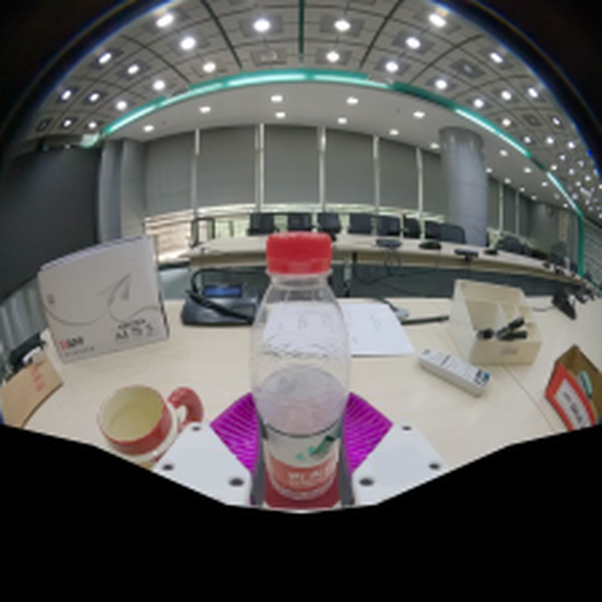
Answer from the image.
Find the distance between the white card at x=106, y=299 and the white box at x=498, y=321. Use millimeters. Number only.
820
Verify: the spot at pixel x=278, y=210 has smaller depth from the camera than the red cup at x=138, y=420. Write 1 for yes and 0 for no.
0
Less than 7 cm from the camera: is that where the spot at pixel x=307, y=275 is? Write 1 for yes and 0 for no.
0
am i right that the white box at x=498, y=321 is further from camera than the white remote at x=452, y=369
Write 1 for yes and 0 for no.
1
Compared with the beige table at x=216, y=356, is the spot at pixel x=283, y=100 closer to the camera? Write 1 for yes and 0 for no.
0
